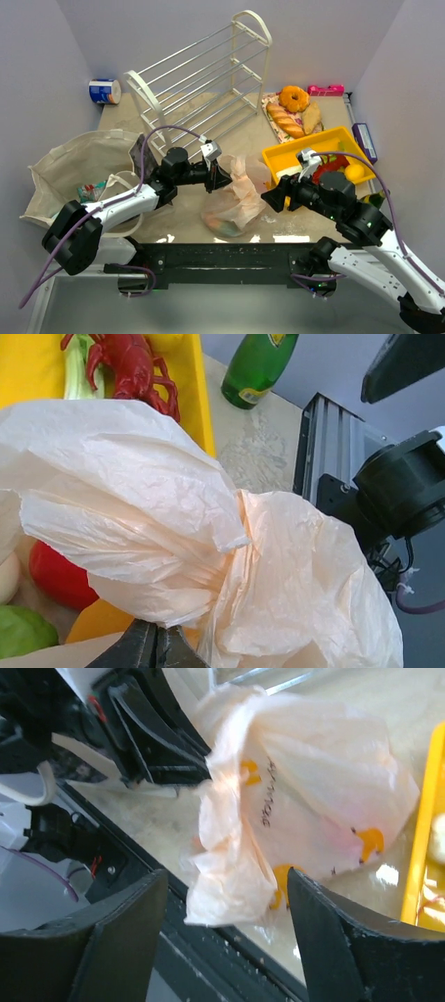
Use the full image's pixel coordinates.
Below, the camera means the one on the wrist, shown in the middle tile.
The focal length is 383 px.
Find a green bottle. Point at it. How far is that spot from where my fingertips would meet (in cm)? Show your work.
Where the fingertips would meet: pixel (159, 617), depth ≈ 14.8 cm
Green bottle: pixel (260, 358), depth ≈ 48.3 cm
Ahead = object depth - fingertip depth = 48.3 - 14.8 = 33.5 cm
Right of the fingertips ≈ 11.1 cm
Down from the fingertips ≈ -27.5 cm
Straight-line distance = √(ahead² + right² + down²) = √(33.5² + 11.1² + (-27.5)²) = 44.7 cm
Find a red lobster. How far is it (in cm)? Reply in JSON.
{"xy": [127, 355], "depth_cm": 41.2}
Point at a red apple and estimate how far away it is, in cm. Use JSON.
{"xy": [61, 576], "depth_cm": 28.0}
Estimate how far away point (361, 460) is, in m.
0.599
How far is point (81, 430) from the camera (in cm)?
11.8
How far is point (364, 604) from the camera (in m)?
0.179
